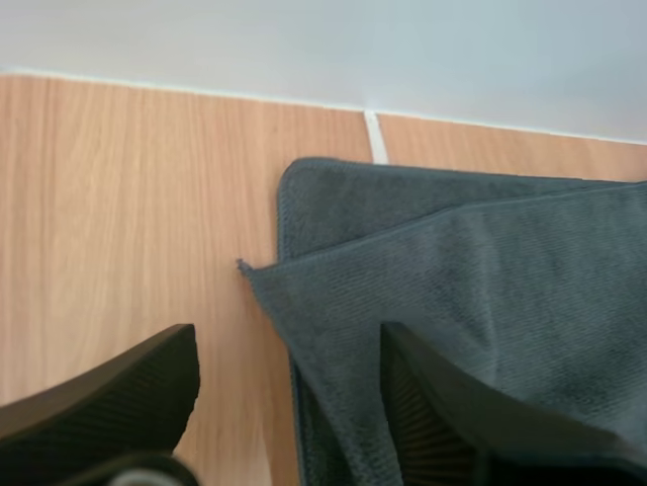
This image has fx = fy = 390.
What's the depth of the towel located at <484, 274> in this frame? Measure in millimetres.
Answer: 225
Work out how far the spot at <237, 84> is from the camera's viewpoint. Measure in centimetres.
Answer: 20.2
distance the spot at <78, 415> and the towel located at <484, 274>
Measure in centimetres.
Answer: 20.6
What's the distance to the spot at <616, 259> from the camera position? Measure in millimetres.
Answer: 273
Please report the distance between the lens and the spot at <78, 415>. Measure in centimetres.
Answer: 6.7
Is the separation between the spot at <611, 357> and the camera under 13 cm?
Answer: No
